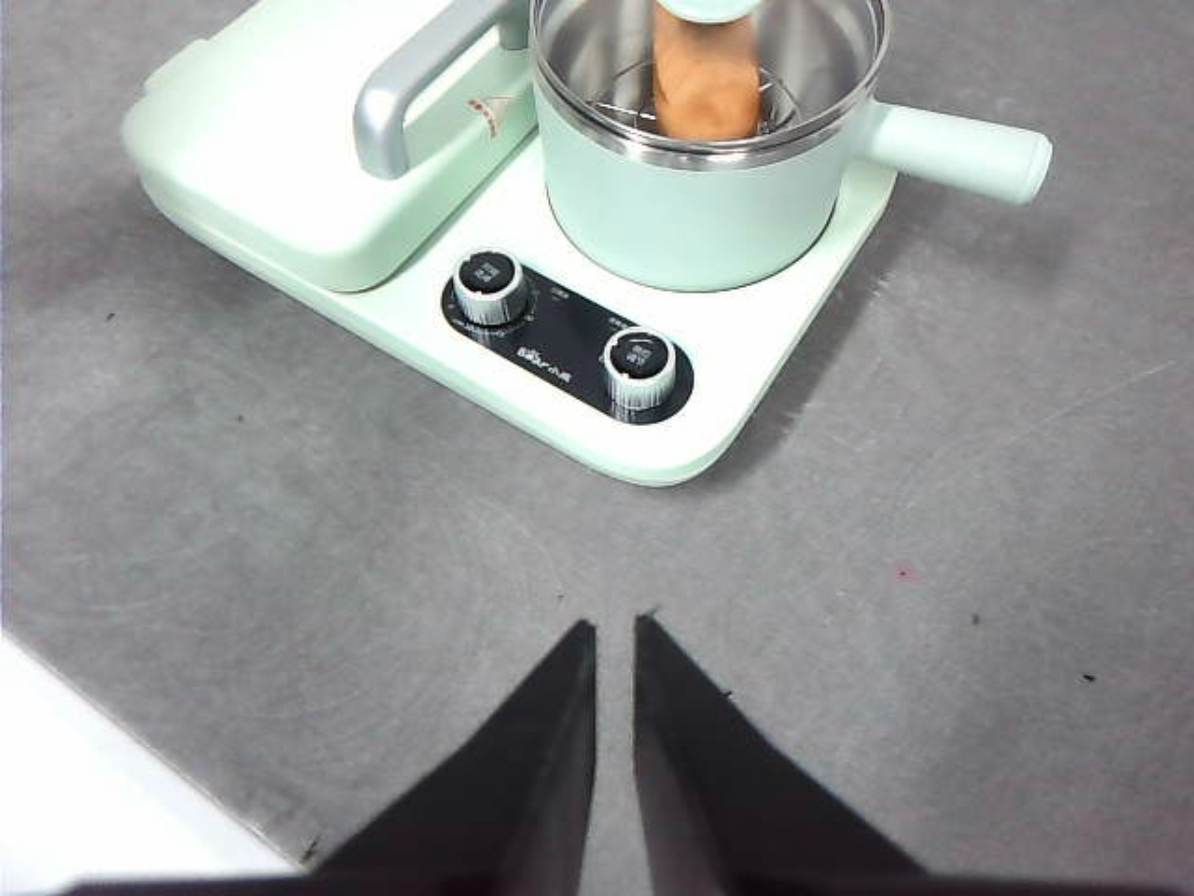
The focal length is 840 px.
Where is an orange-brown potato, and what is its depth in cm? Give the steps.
Location: (706, 75)
Edges: (655, 70), (758, 70)
Apparent size = 758 − 655 = 103 px
Real size ≈ 4.6 cm
Distance from the camera = focal length × real size / apparent size = 840 × 4.6 / 103 = 37.5 cm
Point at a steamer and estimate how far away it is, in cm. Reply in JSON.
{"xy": [702, 196], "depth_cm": 35.8}
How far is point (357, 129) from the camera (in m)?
0.389
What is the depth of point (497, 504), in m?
0.423
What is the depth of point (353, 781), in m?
0.362
